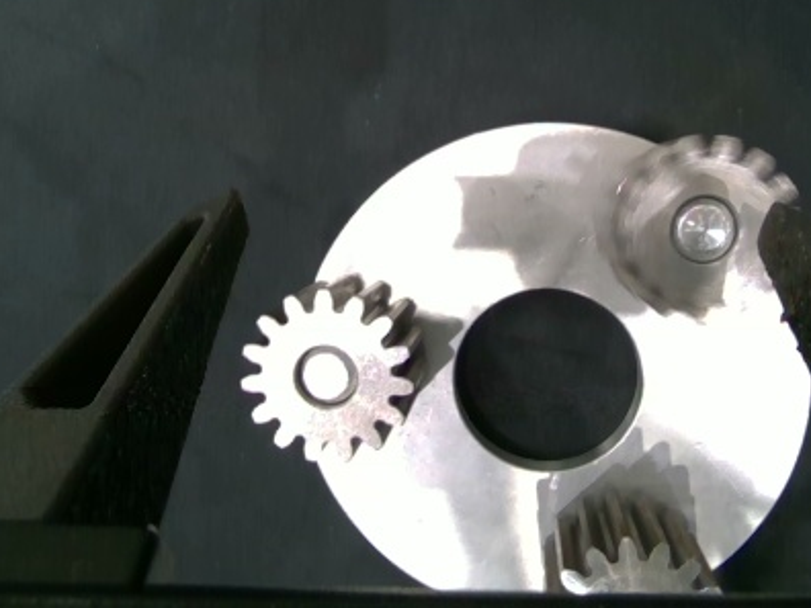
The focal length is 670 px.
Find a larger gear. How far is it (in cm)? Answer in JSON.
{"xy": [693, 230], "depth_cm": 15.5}
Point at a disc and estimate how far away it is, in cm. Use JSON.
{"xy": [726, 414], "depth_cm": 17.4}
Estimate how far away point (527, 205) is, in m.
0.175
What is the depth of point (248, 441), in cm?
20.0
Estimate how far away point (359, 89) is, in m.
0.189
